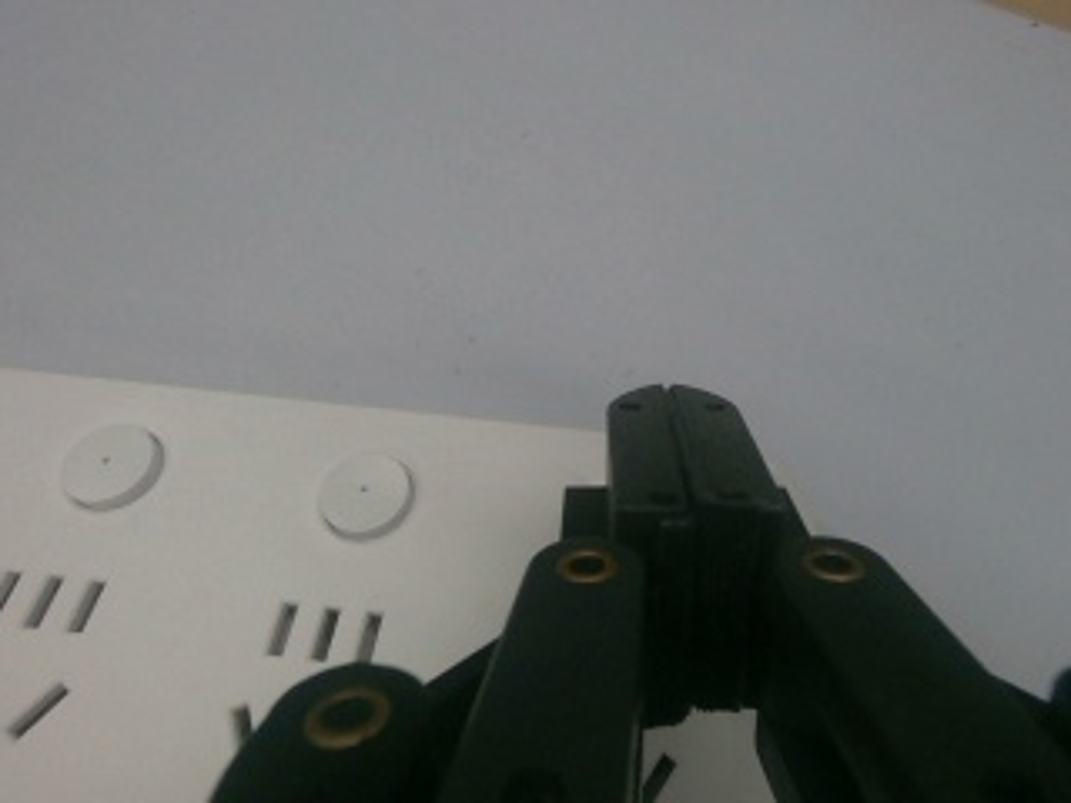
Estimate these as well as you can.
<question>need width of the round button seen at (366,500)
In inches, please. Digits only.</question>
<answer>0.6</answer>
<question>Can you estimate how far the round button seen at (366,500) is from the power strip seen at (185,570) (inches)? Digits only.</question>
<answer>1.1</answer>
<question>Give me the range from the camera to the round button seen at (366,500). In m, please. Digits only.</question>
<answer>0.114</answer>
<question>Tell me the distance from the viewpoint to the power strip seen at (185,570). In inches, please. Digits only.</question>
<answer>4.3</answer>
